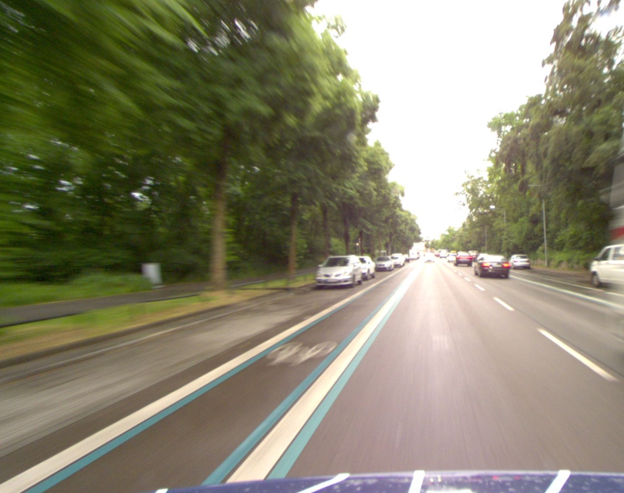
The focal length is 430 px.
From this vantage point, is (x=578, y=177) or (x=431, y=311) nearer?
(x=431, y=311)

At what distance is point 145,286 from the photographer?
19945 mm

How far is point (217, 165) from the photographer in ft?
63.8

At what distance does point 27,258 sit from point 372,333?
1707 centimetres

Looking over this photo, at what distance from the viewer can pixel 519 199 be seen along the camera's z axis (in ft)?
197

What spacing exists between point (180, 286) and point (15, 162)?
52.6 feet

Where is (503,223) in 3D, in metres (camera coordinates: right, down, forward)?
(27.85, -3.41, 58.04)

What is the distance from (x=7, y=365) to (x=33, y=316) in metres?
6.42

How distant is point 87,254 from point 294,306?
12.1 metres

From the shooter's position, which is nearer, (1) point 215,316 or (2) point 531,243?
(1) point 215,316

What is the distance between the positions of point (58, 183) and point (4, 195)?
14.6 meters

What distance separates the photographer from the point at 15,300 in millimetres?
15805

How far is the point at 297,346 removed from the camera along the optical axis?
27.3 feet

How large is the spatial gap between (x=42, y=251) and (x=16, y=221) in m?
14.9

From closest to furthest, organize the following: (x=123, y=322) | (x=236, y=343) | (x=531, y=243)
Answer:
1. (x=236, y=343)
2. (x=123, y=322)
3. (x=531, y=243)

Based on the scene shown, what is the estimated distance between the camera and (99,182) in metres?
24.7

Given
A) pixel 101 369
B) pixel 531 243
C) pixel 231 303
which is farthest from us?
pixel 531 243

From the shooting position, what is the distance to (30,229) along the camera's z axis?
8587mm

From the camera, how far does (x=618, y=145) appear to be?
18.3m

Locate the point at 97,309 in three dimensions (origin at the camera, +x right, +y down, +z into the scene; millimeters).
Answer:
(-5922, 1854, 14502)

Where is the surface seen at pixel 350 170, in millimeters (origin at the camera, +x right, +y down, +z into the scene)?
(2113, -3787, 21635)

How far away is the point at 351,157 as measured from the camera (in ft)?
70.9

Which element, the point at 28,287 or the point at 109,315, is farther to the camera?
the point at 28,287
